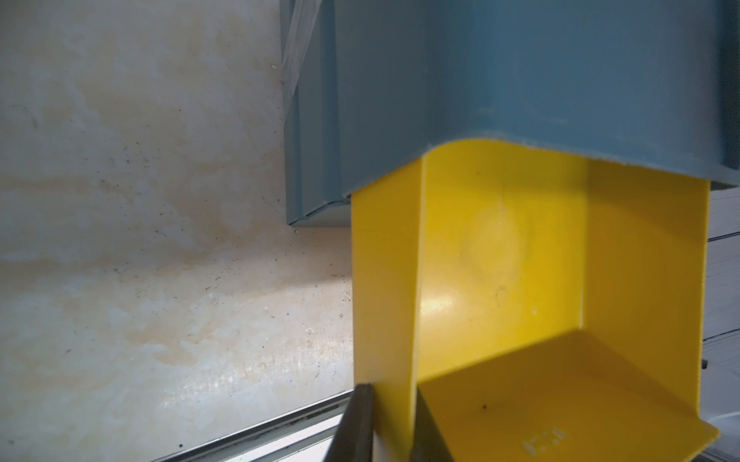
* **far object the spot at pixel (x=567, y=247) vs the spot at pixel (x=253, y=129):** the spot at pixel (x=253, y=129)
* **distance the spot at pixel (x=208, y=181) to the spot at pixel (x=253, y=129):** 59 millimeters
* **the spot at pixel (x=208, y=181) z-depth:** 217 millimeters
* **point-to-point distance the spot at pixel (x=148, y=200)–the spot at pixel (x=470, y=84):** 246 millimeters
* **the spot at pixel (x=517, y=320) depth estimate:** 167 millimeters
* **true distance the spot at pixel (x=151, y=15) to the spot at pixel (x=517, y=320):** 342 millimeters
